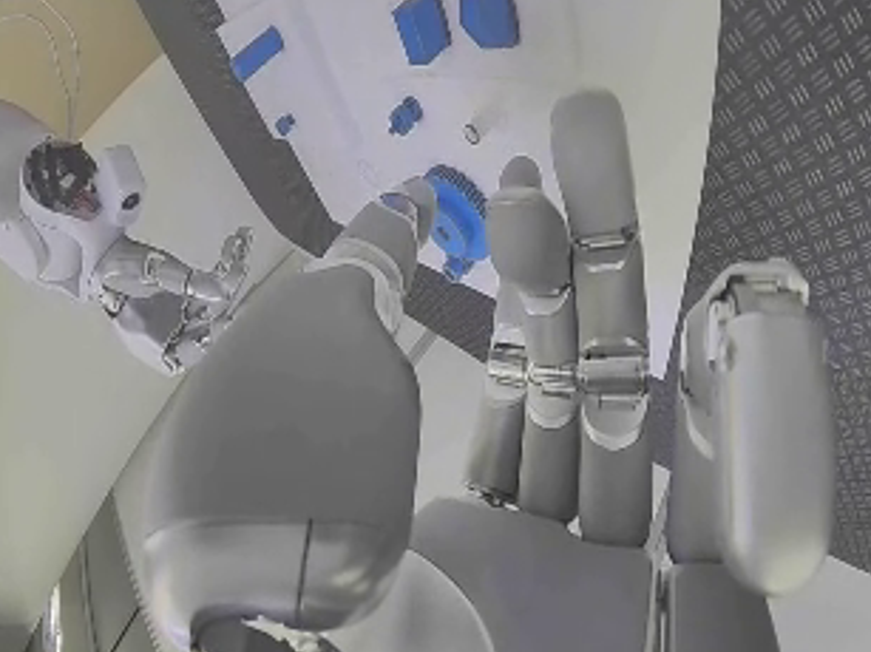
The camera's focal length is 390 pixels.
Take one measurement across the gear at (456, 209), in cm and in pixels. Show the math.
Real span ≈ 7.1 cm
Opposite edges: (453, 169), (463, 277)
Span in pixels = √((463 - 453)² + (277 - 169)²) = 108 px
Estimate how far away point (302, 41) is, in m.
0.22
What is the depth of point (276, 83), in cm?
27.0
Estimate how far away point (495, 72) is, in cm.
15.5
